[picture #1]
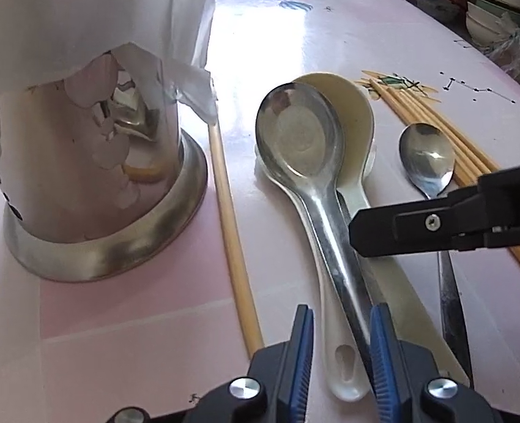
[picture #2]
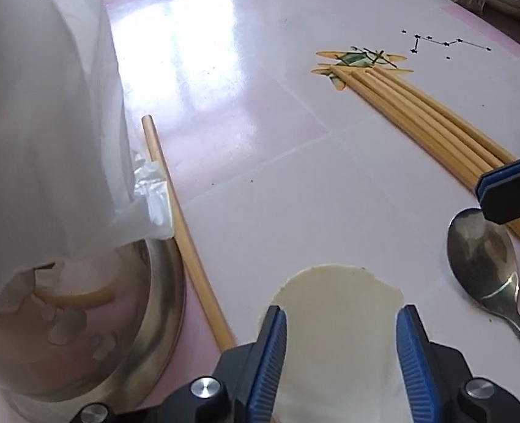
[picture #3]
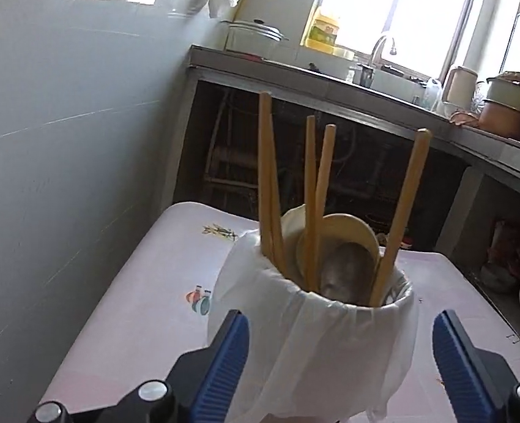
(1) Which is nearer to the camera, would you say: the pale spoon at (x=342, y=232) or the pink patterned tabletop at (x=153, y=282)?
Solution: pale spoon
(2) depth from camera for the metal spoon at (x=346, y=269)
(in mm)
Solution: 248
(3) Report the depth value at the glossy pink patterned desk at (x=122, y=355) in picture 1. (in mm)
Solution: 137
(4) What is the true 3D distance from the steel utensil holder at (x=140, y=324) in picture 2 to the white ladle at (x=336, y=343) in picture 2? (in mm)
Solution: 80
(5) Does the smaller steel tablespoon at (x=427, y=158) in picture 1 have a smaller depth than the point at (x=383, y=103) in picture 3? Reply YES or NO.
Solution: YES
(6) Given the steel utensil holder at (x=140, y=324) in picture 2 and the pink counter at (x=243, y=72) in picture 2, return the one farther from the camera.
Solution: pink counter
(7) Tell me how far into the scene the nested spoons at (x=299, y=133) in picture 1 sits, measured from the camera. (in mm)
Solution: 190
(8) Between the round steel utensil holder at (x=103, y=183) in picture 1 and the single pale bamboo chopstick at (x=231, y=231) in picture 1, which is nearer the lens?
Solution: round steel utensil holder
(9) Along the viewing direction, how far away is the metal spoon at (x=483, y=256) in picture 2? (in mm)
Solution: 156
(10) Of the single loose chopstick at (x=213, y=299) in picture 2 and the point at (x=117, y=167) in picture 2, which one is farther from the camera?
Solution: single loose chopstick at (x=213, y=299) in picture 2
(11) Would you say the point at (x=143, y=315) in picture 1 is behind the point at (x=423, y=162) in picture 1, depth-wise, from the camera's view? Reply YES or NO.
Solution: NO
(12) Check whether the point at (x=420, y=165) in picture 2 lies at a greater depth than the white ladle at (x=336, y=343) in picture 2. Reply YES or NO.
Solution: YES
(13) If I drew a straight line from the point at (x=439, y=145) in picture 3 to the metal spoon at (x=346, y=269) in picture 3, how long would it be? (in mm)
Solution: 1160
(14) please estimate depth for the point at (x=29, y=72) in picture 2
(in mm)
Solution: 56
